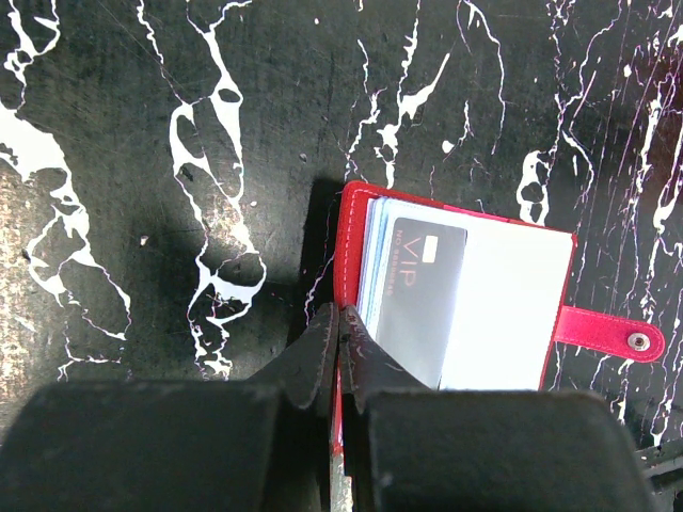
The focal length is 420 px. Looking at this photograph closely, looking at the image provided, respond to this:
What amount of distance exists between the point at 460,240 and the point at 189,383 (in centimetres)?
16.0

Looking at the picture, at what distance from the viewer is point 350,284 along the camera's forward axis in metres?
0.16

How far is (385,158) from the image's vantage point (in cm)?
17.4

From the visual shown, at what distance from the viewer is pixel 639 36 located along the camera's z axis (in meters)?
0.23

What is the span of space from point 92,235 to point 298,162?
7.4 centimetres

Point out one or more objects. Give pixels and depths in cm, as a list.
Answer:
- card holder [507,304]: 20.9 cm

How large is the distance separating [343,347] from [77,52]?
116mm

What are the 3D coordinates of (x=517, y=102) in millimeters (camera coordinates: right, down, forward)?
(85, -77, 201)

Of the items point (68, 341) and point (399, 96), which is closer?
point (68, 341)

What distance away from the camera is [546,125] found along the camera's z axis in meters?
0.21

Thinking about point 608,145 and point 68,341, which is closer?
point 68,341

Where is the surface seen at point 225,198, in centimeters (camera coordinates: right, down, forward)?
(-4.2, -2.2, 14.8)

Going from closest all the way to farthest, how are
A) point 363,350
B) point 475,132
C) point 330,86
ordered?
point 363,350
point 330,86
point 475,132

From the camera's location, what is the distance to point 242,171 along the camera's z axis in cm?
14.9

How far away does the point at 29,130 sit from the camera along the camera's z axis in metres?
0.12

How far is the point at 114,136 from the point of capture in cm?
12.9

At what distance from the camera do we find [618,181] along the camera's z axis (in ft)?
0.81

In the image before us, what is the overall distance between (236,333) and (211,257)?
3.1 cm
